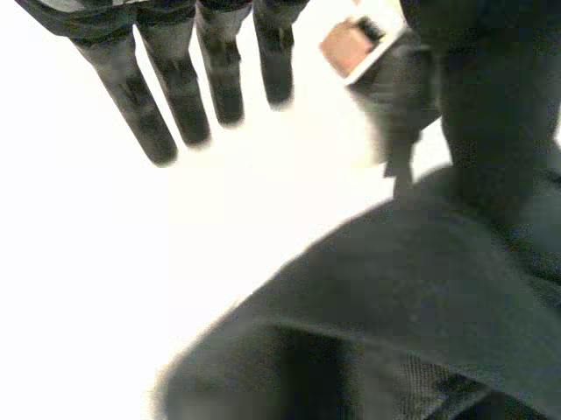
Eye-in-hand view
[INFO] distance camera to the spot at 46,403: 46.7 centimeters.
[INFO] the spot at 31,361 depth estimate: 47.8 centimeters.
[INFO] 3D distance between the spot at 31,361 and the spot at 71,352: 4.8 centimeters.
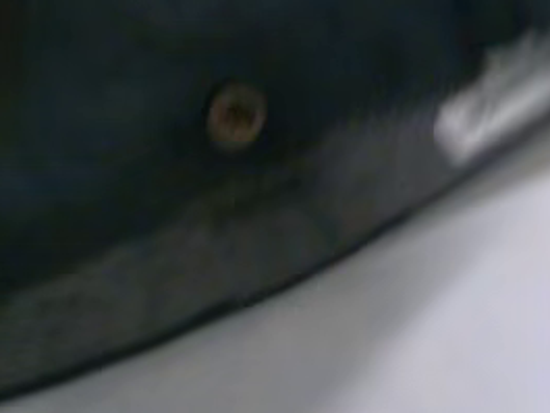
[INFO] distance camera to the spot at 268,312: 38.5 centimeters.
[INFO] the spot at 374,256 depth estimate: 41.0 centimeters.
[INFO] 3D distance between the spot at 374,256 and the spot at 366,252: 0.5 centimeters.
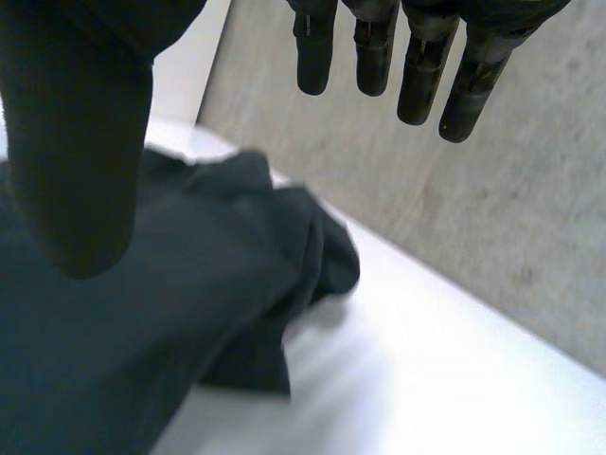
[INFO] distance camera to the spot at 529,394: 45.1 centimeters.
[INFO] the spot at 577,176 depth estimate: 51.0 centimeters.
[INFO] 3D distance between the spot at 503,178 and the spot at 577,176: 9.1 centimeters.
